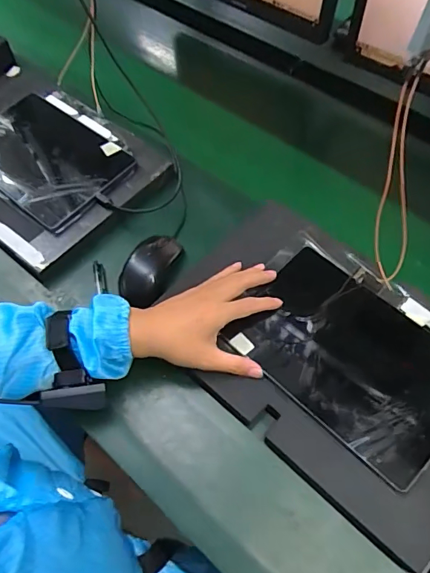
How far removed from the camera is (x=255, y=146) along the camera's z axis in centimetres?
72.6

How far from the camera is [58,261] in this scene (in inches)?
22.89

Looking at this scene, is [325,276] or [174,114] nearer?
[325,276]

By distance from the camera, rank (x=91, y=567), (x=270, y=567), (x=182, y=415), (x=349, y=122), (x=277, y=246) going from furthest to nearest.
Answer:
(x=349, y=122)
(x=277, y=246)
(x=182, y=415)
(x=270, y=567)
(x=91, y=567)

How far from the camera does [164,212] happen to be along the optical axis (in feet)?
2.086

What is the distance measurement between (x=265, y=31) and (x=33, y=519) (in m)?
0.821

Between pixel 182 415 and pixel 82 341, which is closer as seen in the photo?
pixel 82 341

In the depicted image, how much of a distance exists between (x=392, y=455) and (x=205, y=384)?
207 millimetres

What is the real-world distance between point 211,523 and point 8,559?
0.235 m

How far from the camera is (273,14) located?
78.0 centimetres

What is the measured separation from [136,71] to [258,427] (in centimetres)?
65.5

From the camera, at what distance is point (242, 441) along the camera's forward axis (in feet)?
1.597

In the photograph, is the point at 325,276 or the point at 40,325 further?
the point at 325,276

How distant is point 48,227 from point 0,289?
0.337 feet

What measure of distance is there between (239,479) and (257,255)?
0.267m

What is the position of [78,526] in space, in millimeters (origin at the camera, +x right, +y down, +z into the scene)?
(-125, 221, 394)

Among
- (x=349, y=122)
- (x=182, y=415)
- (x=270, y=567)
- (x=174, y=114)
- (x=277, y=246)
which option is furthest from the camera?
(x=349, y=122)

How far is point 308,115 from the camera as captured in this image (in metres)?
0.878

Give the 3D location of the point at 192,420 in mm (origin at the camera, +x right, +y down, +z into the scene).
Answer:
(-27, 153, 500)

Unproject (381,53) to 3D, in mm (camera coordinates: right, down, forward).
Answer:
(266, -370, 742)

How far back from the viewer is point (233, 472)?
0.470 metres

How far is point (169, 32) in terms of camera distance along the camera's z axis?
88.9cm

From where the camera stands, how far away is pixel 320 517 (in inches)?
17.70
